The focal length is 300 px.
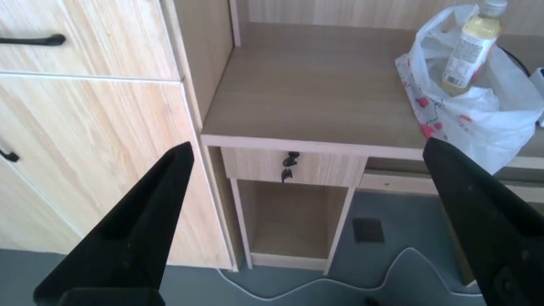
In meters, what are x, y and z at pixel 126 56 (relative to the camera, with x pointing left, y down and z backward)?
(0.213, -0.141, -0.447)

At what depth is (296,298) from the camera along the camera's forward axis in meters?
0.99

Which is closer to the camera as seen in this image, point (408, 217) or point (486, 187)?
point (486, 187)

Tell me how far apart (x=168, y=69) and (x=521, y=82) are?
0.64m

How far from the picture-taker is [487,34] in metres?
0.55

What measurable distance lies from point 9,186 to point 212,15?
2.081 ft

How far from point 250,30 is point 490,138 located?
0.61 m

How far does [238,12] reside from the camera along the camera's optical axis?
0.71m

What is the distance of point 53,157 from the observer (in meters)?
0.62

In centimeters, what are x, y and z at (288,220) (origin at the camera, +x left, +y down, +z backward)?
(-5.8, 24.4, -105.7)

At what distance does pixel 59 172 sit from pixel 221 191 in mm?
354

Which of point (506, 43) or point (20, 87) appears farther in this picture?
point (506, 43)

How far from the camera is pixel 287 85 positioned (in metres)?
0.65

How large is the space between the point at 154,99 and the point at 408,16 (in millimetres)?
681

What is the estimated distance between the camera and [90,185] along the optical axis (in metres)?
0.69

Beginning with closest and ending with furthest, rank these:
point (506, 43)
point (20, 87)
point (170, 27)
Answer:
1. point (170, 27)
2. point (20, 87)
3. point (506, 43)

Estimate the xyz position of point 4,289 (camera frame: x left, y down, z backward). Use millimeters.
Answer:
(898, 455, -1000)

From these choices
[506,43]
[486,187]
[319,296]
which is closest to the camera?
[486,187]

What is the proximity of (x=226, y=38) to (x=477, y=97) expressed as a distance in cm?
51.3

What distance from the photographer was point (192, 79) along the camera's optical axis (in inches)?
19.53

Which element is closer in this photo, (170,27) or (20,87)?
(170,27)

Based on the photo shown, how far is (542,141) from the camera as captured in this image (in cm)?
53.9

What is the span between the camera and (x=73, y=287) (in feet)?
0.22
